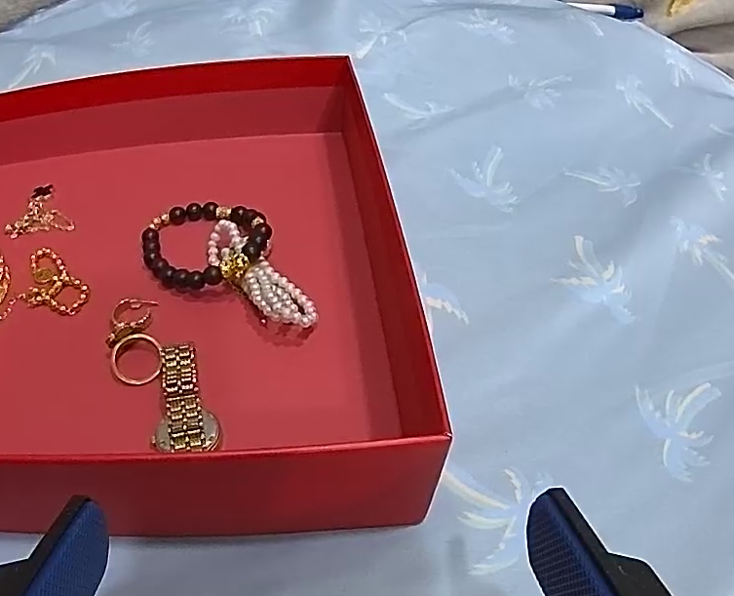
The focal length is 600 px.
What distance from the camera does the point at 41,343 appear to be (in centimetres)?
21.8

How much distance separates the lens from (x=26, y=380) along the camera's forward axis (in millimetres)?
204

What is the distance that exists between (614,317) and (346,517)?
0.491 feet

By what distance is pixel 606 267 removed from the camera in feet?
0.880

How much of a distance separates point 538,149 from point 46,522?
31.3 centimetres

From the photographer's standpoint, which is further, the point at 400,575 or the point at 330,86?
the point at 330,86

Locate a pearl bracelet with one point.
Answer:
[283, 292]

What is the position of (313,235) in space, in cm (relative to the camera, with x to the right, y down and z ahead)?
(-2.4, -2.8, 27.2)

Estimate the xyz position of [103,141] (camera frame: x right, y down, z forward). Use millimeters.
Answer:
(-150, -93, 319)

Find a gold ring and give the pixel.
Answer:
(129,361)

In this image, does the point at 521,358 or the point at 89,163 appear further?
the point at 89,163

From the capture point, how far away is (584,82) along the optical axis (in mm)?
387

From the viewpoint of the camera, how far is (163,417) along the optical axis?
0.199m

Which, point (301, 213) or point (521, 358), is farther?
point (301, 213)

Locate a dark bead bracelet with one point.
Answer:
[184,244]

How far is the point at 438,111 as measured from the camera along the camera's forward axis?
355 mm

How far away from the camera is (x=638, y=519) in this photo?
0.588 ft

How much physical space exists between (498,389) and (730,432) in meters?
0.100

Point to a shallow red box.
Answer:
(85,481)

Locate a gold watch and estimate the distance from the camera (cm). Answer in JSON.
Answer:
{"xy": [187, 409], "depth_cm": 19.2}

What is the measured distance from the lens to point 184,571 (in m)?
0.160

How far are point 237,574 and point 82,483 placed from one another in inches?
2.11
